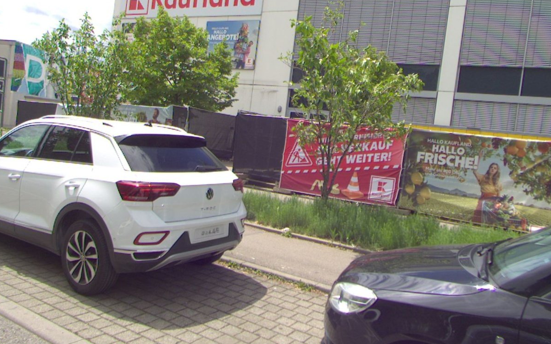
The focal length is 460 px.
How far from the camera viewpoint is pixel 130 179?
13.0 feet

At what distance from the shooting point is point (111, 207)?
393cm

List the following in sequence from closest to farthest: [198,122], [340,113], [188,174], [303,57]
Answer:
[188,174]
[303,57]
[340,113]
[198,122]

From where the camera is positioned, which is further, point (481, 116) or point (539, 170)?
point (481, 116)

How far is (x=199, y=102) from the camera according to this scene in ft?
64.4

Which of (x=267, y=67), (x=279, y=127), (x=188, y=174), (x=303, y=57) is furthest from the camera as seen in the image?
(x=267, y=67)

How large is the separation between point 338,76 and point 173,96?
45.6 feet

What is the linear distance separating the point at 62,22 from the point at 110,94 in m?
2.26

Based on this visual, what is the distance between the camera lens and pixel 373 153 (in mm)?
12035

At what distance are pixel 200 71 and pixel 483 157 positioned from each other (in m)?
14.4

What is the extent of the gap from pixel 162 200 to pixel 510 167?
8958 mm

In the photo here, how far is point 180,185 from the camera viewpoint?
409cm

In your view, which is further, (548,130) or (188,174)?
(548,130)

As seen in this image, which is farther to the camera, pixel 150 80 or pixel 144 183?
pixel 150 80

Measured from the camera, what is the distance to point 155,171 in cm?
410

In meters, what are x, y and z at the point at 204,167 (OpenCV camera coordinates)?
(-0.72, -0.04, 4.55)

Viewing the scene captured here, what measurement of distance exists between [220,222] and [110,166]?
3.73ft

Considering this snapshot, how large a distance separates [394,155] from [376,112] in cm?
365

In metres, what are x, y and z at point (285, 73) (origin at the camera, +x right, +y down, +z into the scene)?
(0.53, -4.88, 23.33)

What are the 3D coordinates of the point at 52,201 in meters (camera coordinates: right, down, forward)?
(-2.15, 0.27, 4.38)

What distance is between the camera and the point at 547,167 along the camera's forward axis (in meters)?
9.96

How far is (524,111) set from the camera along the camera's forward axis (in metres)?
18.3

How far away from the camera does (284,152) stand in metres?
13.4
